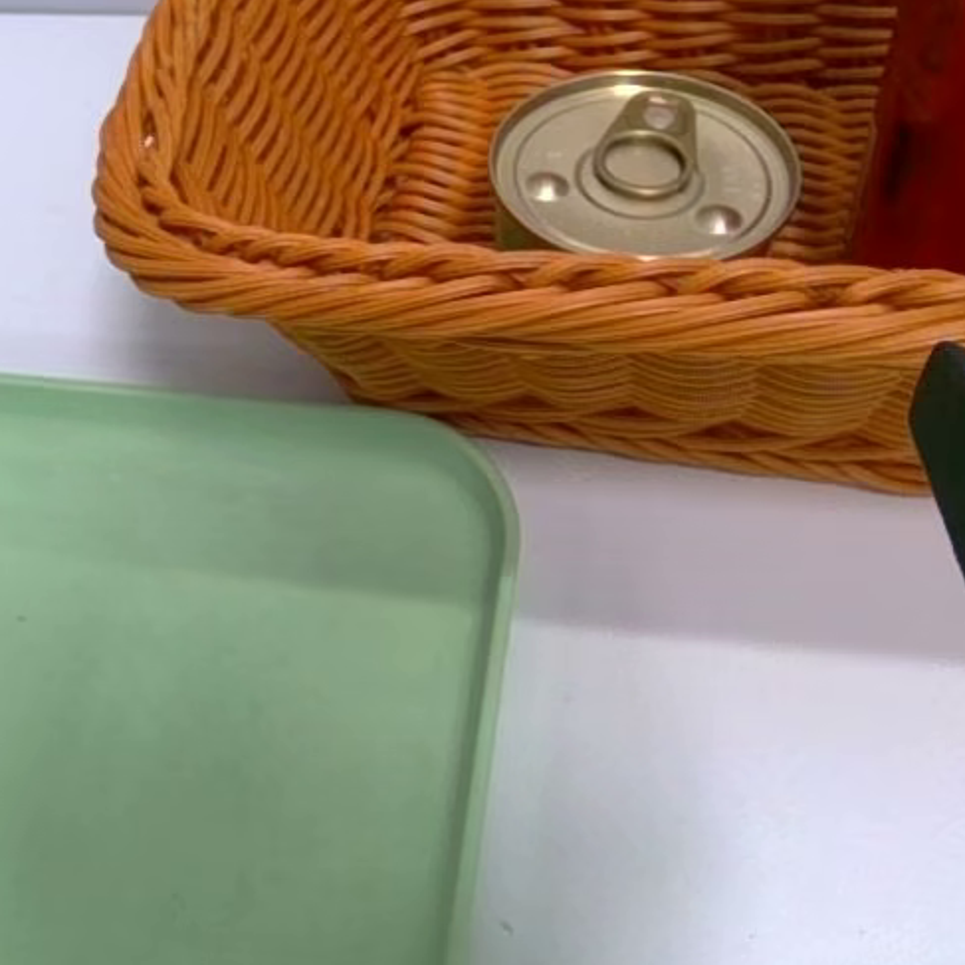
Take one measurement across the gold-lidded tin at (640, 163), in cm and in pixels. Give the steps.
Physical size ≈ 6.6 cm
Endpoints: (490, 163), (797, 163)
Apparent size = 797 - 490 = 307 px
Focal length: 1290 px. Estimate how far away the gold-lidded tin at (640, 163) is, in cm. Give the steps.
Distance from the camera = focal length · physical size / apparent size = 1290 · 6.6 / 307 = 27.7 cm
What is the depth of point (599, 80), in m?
0.297
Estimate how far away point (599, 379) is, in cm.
25.3
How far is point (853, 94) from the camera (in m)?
0.343
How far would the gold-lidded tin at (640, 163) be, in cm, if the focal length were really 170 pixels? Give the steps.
Distance from the camera = focal length · physical size / apparent size = 170 · 6.6 / 307 = 3.7 cm
